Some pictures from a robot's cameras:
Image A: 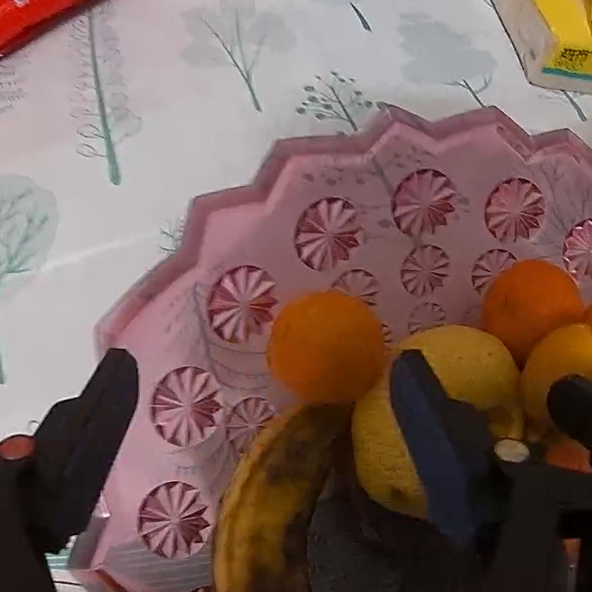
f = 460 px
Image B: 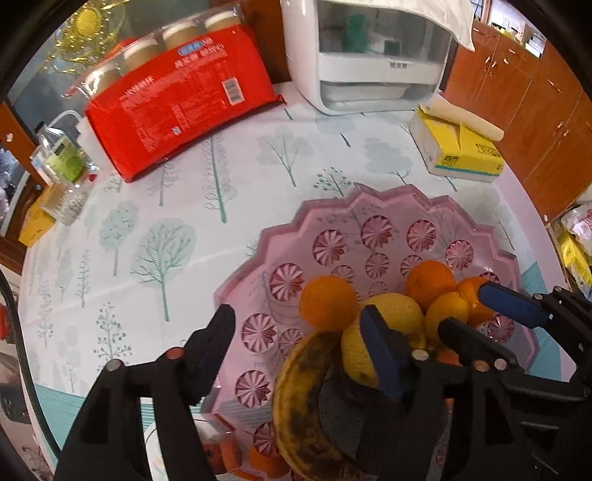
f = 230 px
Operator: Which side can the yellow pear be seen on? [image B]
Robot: Right
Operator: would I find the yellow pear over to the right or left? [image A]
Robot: Right
